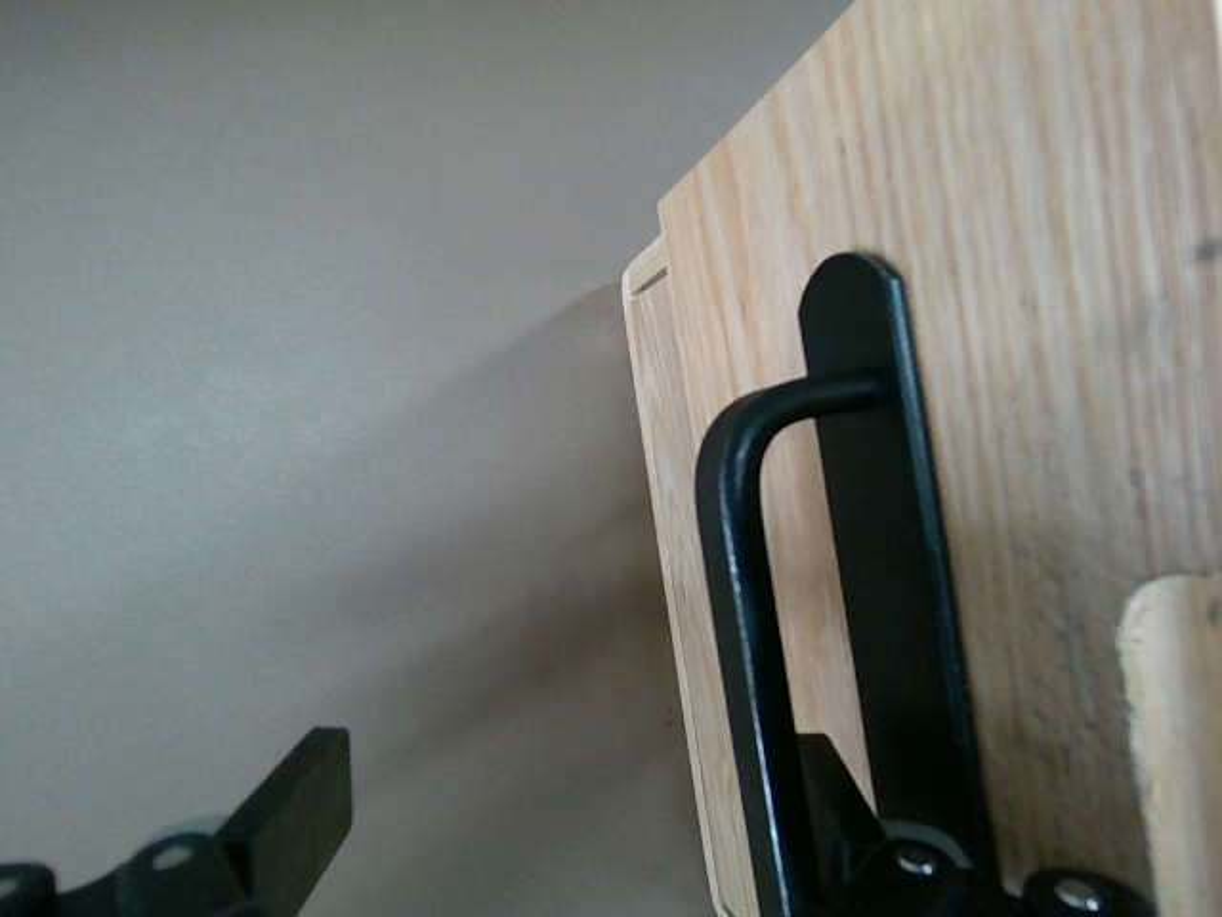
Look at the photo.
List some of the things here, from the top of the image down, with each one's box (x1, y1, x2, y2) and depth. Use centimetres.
- wooden cabinet: [624, 0, 1222, 917]; 11.1 cm
- black metal door handle: [697, 254, 995, 917]; 14.0 cm

